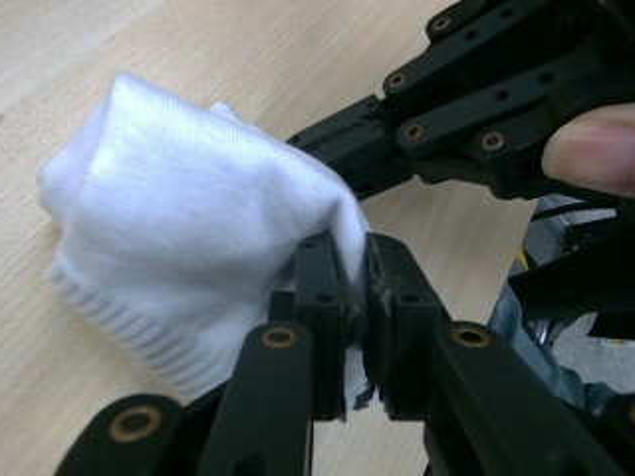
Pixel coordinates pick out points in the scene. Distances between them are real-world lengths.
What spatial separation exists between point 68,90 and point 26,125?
0.02 meters

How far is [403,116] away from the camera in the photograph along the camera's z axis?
134 mm

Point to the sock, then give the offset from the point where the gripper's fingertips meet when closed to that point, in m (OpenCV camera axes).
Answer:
(191, 225), offset (-0.033, -0.010, -0.032)

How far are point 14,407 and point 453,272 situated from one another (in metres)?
0.17

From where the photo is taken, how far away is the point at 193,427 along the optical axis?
60 mm

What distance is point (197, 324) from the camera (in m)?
0.09

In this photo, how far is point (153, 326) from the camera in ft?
0.29

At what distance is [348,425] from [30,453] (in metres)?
0.10

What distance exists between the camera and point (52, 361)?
0.12 meters

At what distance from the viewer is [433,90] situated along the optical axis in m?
0.13

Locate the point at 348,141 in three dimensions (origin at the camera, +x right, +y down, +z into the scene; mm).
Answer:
(9, -29, 129)

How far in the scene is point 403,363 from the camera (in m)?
0.07

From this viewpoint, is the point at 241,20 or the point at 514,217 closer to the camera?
the point at 241,20

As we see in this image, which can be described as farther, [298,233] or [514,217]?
[514,217]

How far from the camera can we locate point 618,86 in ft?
0.29

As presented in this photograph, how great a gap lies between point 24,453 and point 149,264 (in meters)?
0.07

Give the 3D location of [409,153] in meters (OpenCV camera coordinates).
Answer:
(0.026, -0.023, 0.120)

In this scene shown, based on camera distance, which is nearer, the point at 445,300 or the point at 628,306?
the point at 445,300
